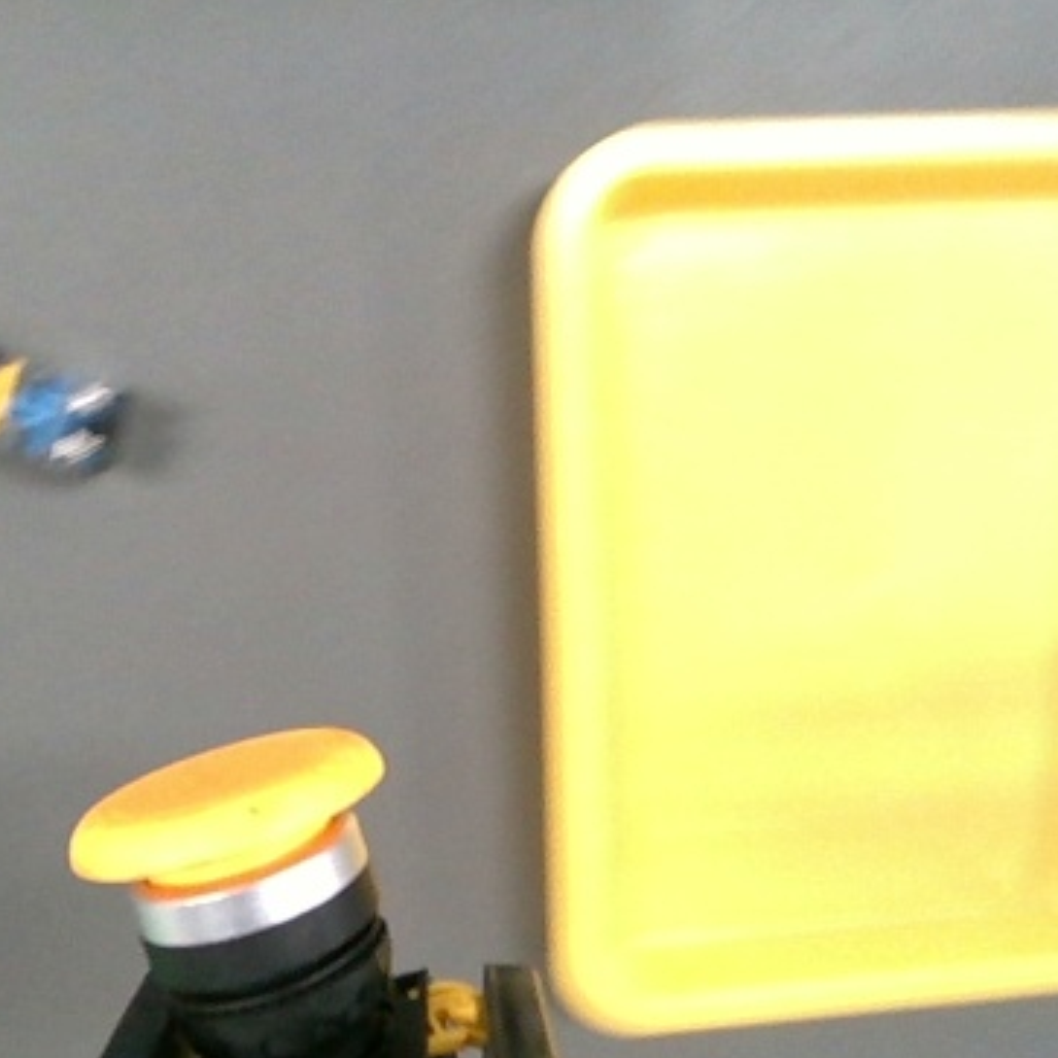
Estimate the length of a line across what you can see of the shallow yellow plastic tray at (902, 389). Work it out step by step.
True size ≈ 33.4 cm
Edge pixels: (906, 117), (928, 1003)
Size in the image = √((928 - 906)² + (1003 - 117)²) = 886 px
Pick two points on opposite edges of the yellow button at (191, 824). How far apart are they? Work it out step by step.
True size ≈ 4.0 cm
Edge pixels: (71, 865), (384, 761)
Size in the image = √((384 - 71)² + (865 - 761)²) = 330 px
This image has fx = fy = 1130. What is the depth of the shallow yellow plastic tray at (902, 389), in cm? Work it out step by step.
Depth = focal length × true size / size in the image = 1130 × 33.4 / 886 = 42.6 cm
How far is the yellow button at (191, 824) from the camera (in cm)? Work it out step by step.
Depth = focal length × true size / size in the image = 1130 × 4.0 / 330 = 13.7 cm
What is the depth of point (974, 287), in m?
0.419
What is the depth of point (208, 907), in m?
0.129
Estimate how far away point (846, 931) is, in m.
0.474
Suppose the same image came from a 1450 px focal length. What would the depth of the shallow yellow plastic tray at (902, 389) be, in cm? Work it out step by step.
Depth = focal length × true size / size in the image = 1450 × 33.4 / 886 = 54.7 cm
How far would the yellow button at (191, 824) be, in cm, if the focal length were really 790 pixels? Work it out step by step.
Depth = focal length × true size / size in the image = 790 × 4.0 / 330 = 9.6 cm
